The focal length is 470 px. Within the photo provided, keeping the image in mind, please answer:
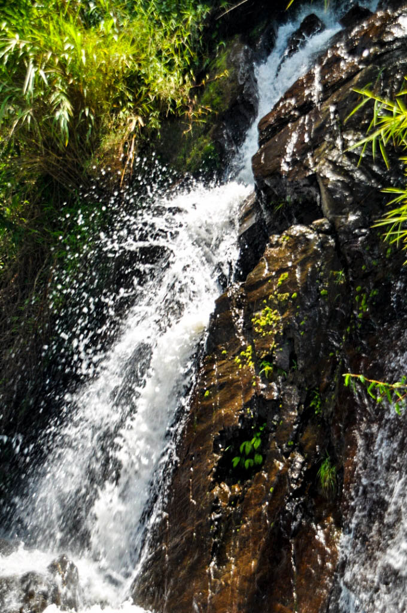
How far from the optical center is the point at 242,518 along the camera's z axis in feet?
9.50

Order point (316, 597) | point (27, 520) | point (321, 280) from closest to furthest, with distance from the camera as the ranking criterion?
1. point (316, 597)
2. point (321, 280)
3. point (27, 520)

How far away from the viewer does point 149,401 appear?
409 centimetres

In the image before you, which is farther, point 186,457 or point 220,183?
point 220,183

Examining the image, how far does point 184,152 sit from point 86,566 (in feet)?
15.4

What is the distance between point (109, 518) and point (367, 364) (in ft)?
7.95

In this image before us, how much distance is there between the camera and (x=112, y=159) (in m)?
5.59

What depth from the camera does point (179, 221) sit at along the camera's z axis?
5297 mm

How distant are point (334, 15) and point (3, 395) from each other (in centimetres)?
673

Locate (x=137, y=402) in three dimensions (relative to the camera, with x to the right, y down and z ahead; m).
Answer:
(-0.58, 0.84, 4.15)

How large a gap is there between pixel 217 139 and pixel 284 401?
405 cm

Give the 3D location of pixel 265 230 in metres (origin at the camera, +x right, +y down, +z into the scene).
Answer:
(0.58, -0.71, 4.41)

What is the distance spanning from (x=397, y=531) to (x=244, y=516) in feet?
3.09

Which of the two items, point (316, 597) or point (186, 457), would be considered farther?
point (186, 457)

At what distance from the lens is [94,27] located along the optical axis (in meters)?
5.87

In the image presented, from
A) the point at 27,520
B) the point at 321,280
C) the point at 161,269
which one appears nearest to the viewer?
the point at 321,280

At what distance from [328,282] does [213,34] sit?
5.47 m

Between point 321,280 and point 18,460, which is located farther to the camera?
point 18,460

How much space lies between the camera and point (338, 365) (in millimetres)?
2920

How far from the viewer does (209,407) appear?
344 centimetres

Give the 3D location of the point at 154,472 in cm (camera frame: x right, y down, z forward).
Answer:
(-39, 131, 373)

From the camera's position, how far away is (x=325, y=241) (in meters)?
3.18

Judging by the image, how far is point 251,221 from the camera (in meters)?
4.71
